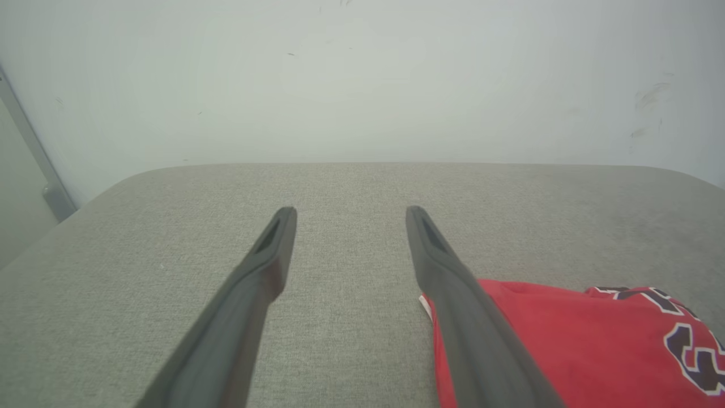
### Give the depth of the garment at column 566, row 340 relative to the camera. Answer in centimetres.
19.2 centimetres

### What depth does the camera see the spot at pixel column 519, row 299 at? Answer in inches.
8.7 inches

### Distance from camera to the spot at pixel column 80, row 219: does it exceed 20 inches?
nope

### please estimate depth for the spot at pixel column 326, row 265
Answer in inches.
10.6 inches

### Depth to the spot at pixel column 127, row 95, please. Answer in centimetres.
57.6 centimetres

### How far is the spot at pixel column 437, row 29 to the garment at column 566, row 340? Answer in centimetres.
55.4 centimetres

